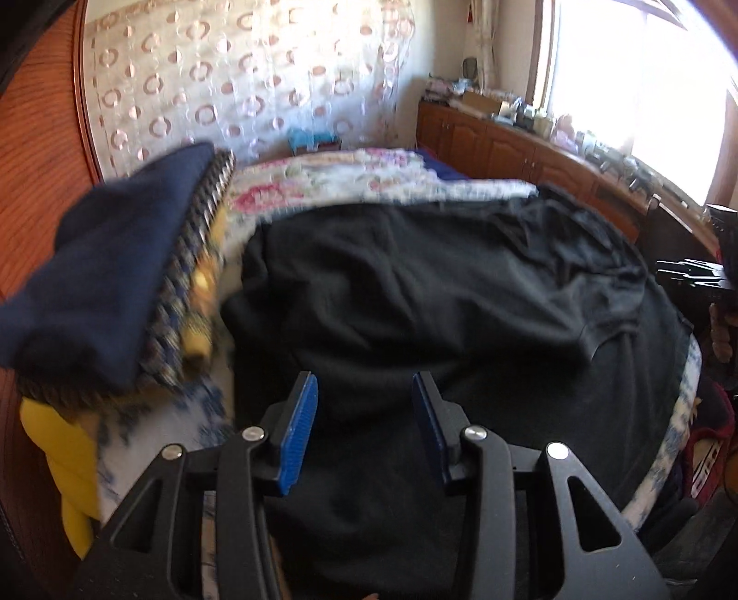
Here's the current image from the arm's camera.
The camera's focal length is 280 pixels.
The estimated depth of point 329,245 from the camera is 21.8 centimetres.
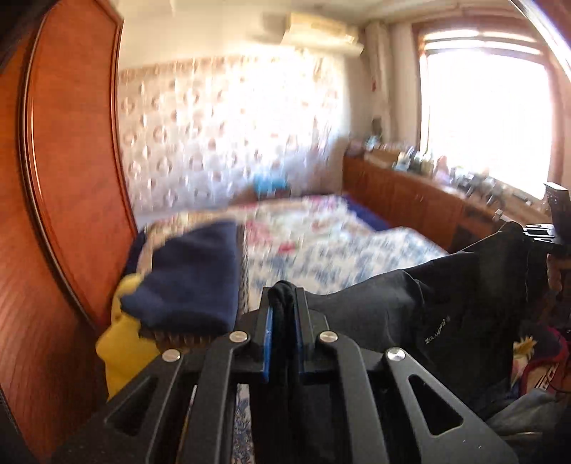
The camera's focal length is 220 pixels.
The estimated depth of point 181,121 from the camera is 161.0 centimetres.
